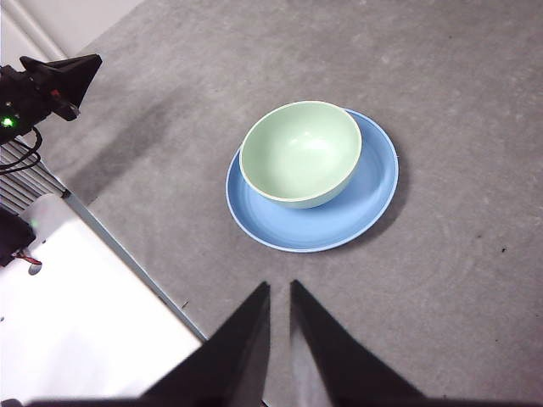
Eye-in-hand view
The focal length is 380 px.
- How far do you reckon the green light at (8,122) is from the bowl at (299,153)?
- 12.9 in
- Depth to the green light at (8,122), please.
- 16.5 in
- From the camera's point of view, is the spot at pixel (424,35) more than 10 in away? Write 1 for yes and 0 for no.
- 1
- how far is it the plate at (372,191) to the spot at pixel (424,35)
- 10.4 in
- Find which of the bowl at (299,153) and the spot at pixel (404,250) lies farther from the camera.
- the bowl at (299,153)
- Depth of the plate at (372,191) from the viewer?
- 16.9 in
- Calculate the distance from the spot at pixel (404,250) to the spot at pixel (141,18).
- 26.0 in
